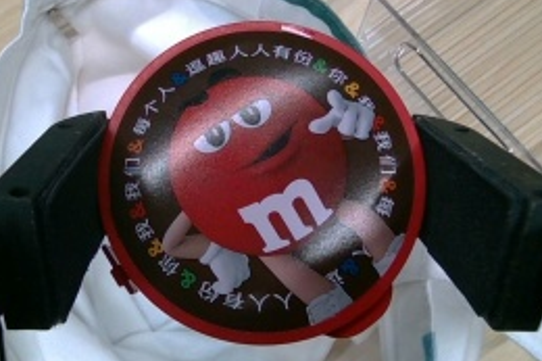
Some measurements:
Is the round red-rimmed candy tin near (261,170)'s width under 10 cm? Reply YES or NO. YES
Find the depth of the round red-rimmed candy tin near (261,170). I need it in centimetres. 8.6 cm
